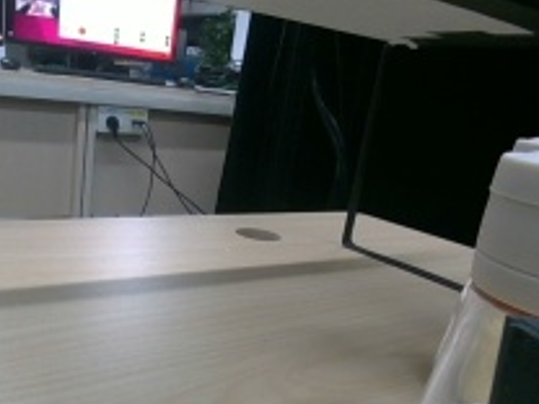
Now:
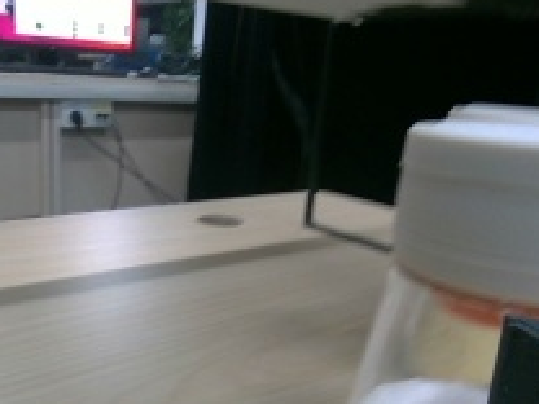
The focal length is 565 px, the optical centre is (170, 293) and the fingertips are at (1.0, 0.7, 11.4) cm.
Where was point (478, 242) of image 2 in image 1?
out of view
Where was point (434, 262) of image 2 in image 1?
[511, 288]
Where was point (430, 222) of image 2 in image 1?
[510, 247]
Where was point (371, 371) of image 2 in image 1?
[439, 393]
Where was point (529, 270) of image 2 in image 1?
out of view
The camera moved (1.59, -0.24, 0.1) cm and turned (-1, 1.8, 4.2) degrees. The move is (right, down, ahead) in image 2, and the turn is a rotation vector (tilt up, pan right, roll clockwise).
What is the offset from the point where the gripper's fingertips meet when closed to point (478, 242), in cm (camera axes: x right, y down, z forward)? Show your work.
Match in image 1: out of view, so can't triangulate
Estimated depth ≈ 13.4 cm
Right of the camera = (x − centre x) × depth ÷ focal length = (478 − 170) × 13.4 ÷ 565 = 7.3 cm
Down from the camera = (y − centre y) × depth ÷ focal length = (242 − 293) × 13.4 ÷ 565 = -1.2 cm
Offset = (right, down, depth) − fingertips = (7.3, -1.2, 13.4) − (1.0, 0.7, 11.4) = (6.3, -1.9, 2.0) cm
If I closed now, would that point be between the fingertips? no
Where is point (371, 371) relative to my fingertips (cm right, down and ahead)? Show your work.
Match in image 1: (439, 393)
Lens distortion: small
Corrected for the turn = (439, 393) rotated by (1, -1.8, -4.2) degrees = (423, 363)
Shift in x = 423 − 371 = 52 px
Pixels from centre = 423 − 170 = 253 px
Depth = (focal length × move right − pixels from centre × move ahead) ÷ shift = (565 × 1.59 − 253 × 0.1) ÷ 52 = (898.35 − 25.3) ÷ 52 = 873.05 ÷ 52 = 16.8 cm
Right of the camera = (x − centre x) × depth ÷ focal length = (371 − 170) × 16.8 ÷ 565 = 6.0 cm
Down from the camera = (y − centre y) × depth ÷ focal length = (371 − 293) × 16.8 ÷ 565 = 2.3 cm
Offset = (right, down, depth) − fingertips = (6.0, 2.3, 16.8) − (1.0, 0.7, 11.4) = (5.0, 1.6, 5.4) cm
If I closed now, would that point be between the fingertips? no
